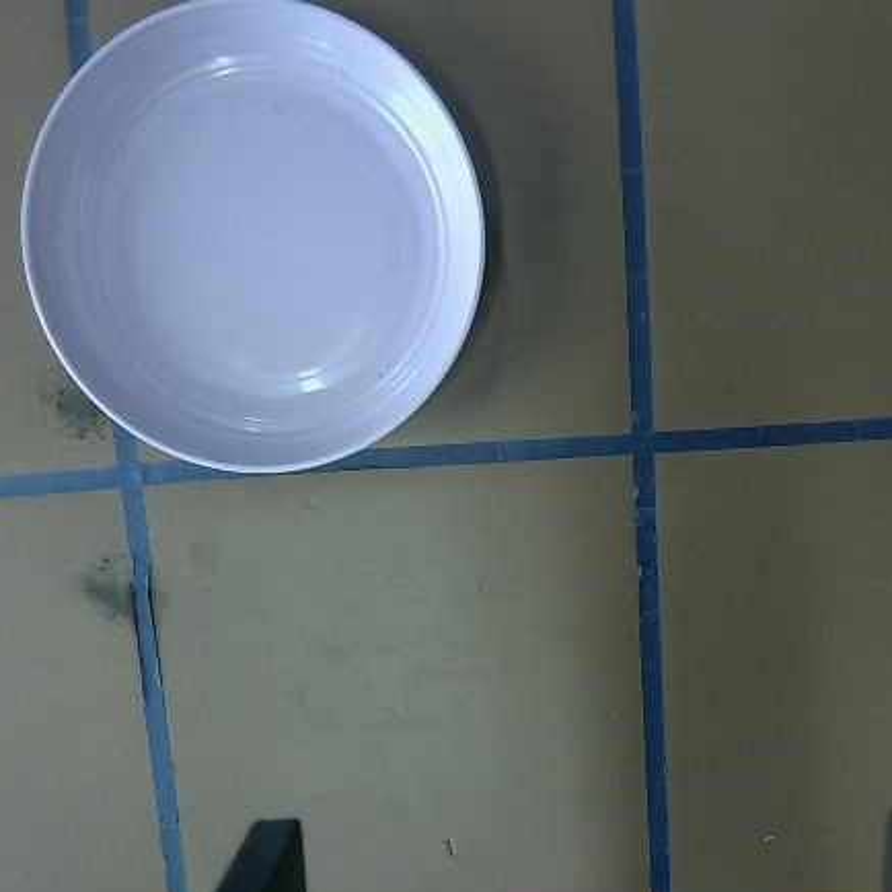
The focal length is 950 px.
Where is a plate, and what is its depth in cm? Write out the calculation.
Pixel: (253, 220)
Opposite edges: (23, 236), (484, 236)
Size in pixels = 484 − 23 = 461 px
Actual size ≈ 19.7 cm
Depth = focal length × actual size / size in pixels = 950 × 19.7 / 461 = 40.6 cm
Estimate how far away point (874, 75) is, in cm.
41.5
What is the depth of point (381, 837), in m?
0.467
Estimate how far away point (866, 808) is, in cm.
46.0
